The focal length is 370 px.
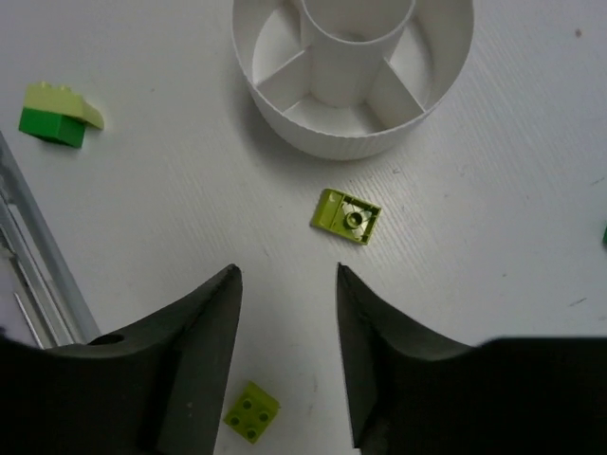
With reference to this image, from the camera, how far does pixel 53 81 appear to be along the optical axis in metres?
0.318

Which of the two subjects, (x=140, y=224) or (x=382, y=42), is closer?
(x=382, y=42)

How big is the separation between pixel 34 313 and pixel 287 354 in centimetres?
21.7

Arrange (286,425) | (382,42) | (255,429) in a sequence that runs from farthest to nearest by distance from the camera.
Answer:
(286,425) > (255,429) > (382,42)

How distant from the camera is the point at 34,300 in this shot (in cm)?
31.1

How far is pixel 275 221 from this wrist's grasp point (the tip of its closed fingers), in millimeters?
167

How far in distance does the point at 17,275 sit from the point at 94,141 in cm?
13.1

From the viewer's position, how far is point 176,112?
317 millimetres

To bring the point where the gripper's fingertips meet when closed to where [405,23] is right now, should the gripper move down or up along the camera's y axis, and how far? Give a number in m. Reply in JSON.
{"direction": "up", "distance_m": 0.129}

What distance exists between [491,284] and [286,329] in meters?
0.176

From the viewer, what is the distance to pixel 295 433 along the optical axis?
30.8 centimetres

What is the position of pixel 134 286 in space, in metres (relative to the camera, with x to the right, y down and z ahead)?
(-0.144, 0.045, 0.313)

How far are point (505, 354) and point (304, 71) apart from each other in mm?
242

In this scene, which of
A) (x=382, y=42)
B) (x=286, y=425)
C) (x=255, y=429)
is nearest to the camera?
(x=382, y=42)

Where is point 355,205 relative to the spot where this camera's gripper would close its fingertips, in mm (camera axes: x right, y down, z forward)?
(48, -39, 151)

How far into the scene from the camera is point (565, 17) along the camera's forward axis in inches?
12.38

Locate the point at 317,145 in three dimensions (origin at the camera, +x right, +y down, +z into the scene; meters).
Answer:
(0.009, -0.059, 0.251)

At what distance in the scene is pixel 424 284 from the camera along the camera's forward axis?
310mm

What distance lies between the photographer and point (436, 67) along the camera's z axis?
0.278 m

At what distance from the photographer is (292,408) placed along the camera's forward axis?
30.8cm

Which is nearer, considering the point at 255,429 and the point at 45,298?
the point at 255,429

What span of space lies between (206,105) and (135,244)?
0.435 ft

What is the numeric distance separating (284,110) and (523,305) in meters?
0.254

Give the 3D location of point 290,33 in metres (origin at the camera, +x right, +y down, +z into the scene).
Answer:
(-0.011, -0.161, 0.297)

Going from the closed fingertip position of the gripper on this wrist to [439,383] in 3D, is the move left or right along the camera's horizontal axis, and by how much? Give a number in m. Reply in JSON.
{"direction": "right", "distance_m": 0.024}

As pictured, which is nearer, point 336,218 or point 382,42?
point 382,42

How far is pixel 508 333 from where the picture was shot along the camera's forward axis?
0.308 m
